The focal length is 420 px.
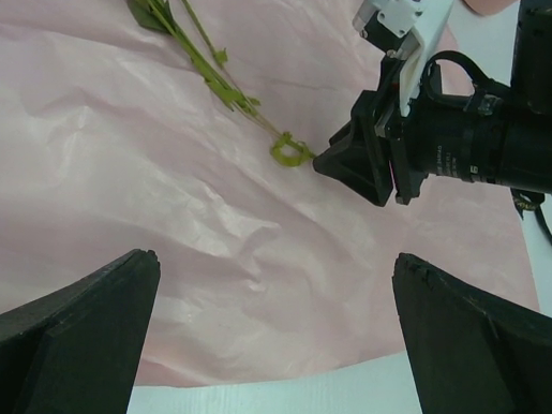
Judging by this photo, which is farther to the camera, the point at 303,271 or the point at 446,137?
the point at 303,271

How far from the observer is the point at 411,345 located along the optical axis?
128mm

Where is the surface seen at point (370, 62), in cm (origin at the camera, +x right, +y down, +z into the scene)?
(10.5, -16.0, 46.6)

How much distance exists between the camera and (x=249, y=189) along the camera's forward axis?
352 mm

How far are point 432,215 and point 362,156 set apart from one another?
19.2 cm

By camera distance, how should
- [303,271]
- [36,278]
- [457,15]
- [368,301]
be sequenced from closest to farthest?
[36,278] → [303,271] → [368,301] → [457,15]

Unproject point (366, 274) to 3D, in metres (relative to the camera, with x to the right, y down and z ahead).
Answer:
(0.088, 0.065, 0.408)

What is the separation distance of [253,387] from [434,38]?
0.915 feet

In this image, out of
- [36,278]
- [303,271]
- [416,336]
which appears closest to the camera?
[416,336]

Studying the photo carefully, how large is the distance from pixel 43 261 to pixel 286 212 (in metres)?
0.190

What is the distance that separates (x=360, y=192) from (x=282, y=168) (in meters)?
0.073

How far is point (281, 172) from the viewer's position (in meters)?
0.377

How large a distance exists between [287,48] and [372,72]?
0.113 metres

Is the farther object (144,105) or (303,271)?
(303,271)

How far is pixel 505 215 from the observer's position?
19.48 inches

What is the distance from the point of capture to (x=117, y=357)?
0.373ft

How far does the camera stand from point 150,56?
32.6cm

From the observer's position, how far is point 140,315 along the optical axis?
0.134 m

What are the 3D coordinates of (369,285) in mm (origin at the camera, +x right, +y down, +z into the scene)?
(91, 77, 408)

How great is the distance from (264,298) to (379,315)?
137mm

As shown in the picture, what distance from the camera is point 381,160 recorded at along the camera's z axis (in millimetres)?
300

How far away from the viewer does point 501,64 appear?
0.641 m

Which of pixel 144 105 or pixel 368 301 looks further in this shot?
pixel 368 301
